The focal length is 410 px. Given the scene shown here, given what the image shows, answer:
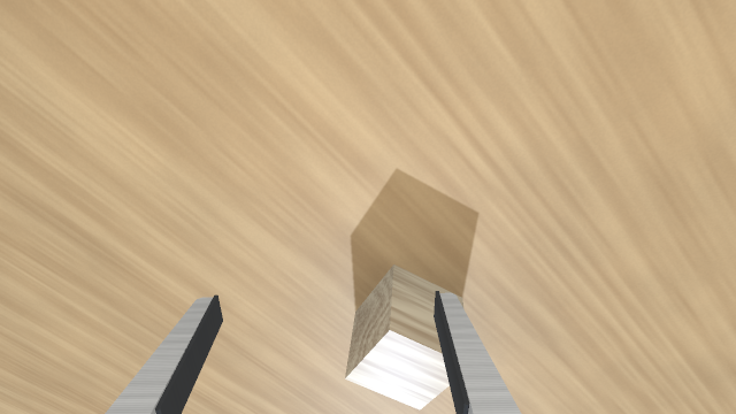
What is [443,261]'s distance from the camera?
0.538 ft

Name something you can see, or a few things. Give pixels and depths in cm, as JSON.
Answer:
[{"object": "cube", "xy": [399, 340], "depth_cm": 14.2}]

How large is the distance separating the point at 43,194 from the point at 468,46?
0.557 ft

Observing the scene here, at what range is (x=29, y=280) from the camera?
193 mm

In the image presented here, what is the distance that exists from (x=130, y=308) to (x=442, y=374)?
0.149 metres

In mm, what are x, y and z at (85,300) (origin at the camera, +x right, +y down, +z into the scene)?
(-135, 45, 198)

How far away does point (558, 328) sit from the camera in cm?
17.8

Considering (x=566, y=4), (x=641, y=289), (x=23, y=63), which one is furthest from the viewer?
(x=641, y=289)

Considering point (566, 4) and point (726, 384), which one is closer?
point (566, 4)

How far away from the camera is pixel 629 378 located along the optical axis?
0.192 meters

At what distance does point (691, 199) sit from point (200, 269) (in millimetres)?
188

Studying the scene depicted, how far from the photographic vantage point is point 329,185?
15.0 centimetres

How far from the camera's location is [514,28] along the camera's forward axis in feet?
0.379

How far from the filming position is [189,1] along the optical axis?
0.393 ft

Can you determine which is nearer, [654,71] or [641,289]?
[654,71]

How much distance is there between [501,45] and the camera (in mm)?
118

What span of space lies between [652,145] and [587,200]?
0.026 metres

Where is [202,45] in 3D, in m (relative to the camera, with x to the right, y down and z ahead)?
(-0.050, -0.049, 0.126)
